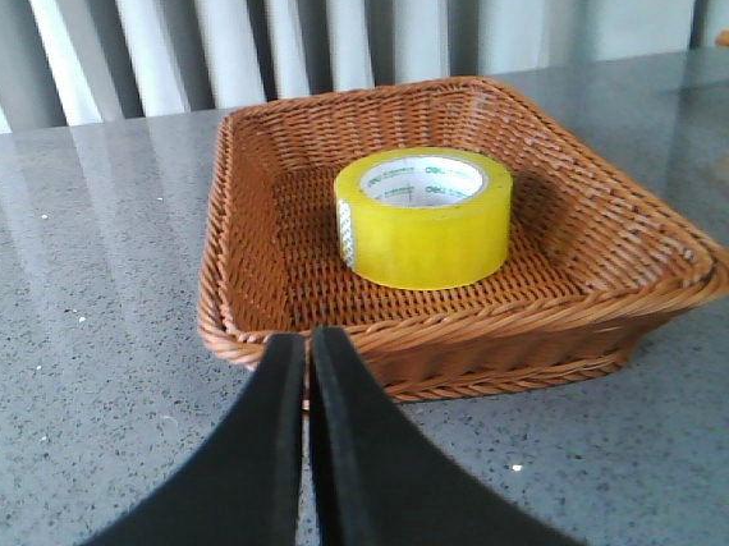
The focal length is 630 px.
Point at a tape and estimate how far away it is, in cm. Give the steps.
Location: (423, 212)
Opposite edges: (338, 218), (509, 218)
Span in pixels = 509 − 338 = 171 px
True span ≈ 10.2 cm
Depth = focal length × true span ÷ span in pixels = 630 × 10.2 ÷ 171 = 37.6 cm
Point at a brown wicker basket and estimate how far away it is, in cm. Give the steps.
Location: (605, 264)
Opposite edges: (204, 258), (682, 217)
Span in pixels = √((682 − 204)² + (258 − 217)²) = 480 px
True span ≈ 24.0 cm
Depth = focal length × true span ÷ span in pixels = 630 × 24.0 ÷ 480 = 31.5 cm
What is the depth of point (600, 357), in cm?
30.0
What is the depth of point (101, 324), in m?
0.39
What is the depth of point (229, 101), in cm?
76.1
